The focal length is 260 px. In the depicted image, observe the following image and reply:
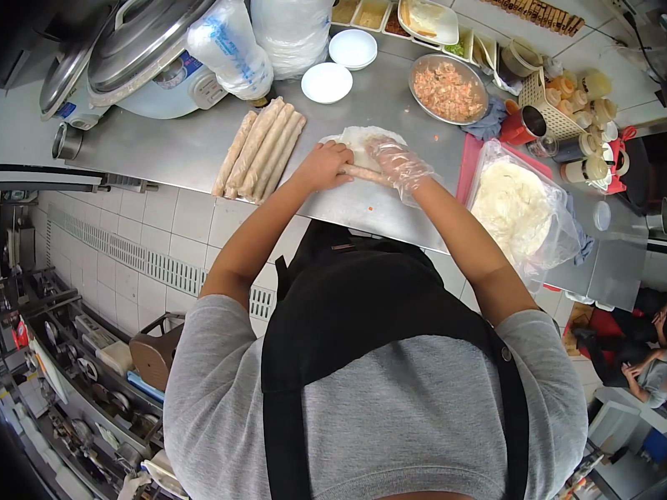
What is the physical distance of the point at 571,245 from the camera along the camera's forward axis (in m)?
0.408

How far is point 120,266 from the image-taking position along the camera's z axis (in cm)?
146.4

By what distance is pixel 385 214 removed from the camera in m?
0.551

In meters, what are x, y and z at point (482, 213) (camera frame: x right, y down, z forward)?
(0.338, -0.085, 0.509)

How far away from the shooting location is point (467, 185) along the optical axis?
519 mm

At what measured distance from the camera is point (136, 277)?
56.97 inches

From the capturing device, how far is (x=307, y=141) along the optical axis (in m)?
0.538

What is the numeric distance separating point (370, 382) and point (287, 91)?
61.7 centimetres

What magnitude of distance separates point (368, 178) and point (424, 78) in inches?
11.36

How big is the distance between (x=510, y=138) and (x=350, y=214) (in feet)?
1.460

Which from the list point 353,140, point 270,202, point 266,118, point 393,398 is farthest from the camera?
point 353,140

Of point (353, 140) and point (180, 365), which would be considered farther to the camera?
point (353, 140)

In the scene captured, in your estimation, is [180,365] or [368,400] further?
[180,365]

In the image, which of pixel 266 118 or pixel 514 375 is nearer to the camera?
pixel 514 375

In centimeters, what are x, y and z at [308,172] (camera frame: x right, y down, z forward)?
(-4.7, -14.2, 45.8)

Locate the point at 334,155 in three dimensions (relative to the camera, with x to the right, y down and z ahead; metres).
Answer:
(-0.001, -0.179, 0.467)

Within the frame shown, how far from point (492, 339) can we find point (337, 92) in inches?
20.67

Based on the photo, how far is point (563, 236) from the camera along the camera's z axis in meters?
0.447

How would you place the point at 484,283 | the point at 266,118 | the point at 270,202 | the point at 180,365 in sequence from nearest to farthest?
the point at 180,365 → the point at 484,283 → the point at 270,202 → the point at 266,118

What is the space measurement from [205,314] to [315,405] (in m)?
0.172

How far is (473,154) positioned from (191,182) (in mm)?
697

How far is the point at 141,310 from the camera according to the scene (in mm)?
1448

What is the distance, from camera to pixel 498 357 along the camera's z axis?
18.2 cm
